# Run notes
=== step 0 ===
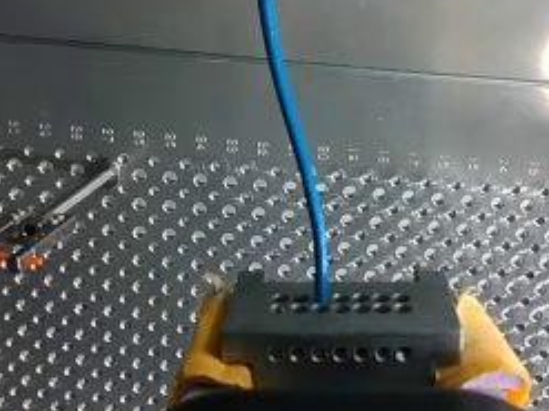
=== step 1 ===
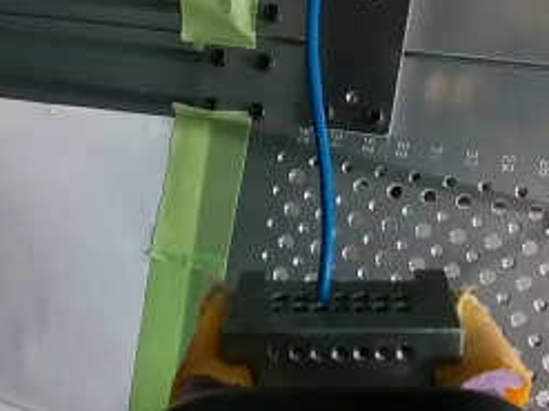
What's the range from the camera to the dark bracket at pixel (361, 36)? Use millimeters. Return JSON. {"value_mm": 391}
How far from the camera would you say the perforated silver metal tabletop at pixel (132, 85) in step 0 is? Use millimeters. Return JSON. {"value_mm": 436}
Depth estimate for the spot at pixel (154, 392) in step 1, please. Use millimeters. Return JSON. {"value_mm": 423}
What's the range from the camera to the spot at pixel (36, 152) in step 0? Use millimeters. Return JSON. {"value_mm": 453}
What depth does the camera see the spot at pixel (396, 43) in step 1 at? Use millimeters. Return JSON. {"value_mm": 384}
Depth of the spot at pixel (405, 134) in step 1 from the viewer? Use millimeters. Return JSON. {"value_mm": 385}
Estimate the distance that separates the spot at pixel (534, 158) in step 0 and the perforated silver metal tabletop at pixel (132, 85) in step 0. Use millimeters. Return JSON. {"value_mm": 264}
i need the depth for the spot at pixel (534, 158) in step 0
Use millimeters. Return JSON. {"value_mm": 430}
